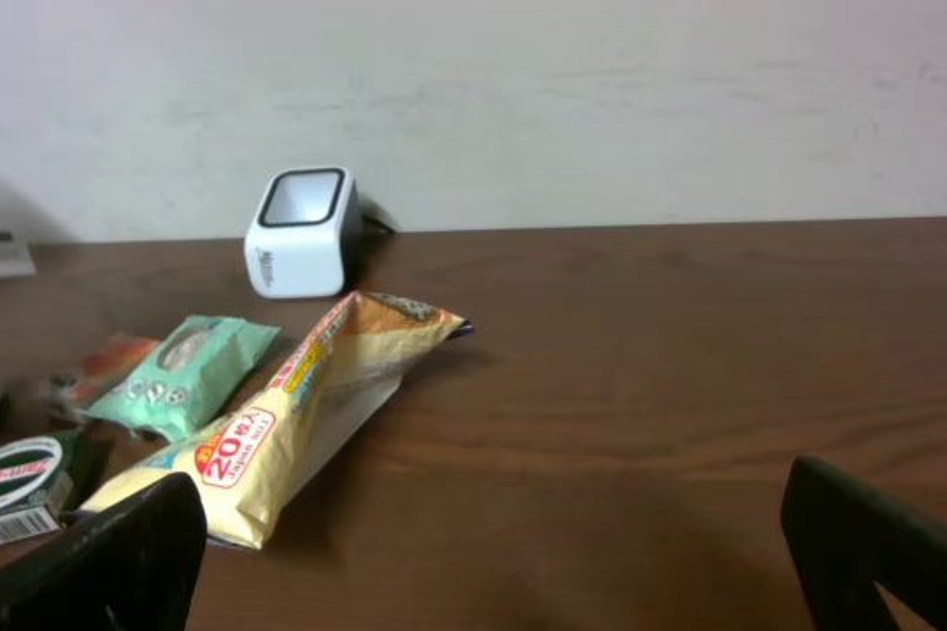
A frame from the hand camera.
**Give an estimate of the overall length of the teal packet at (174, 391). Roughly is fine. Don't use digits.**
Ten centimetres.

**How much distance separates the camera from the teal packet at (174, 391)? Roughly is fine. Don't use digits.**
Thirty-six centimetres.

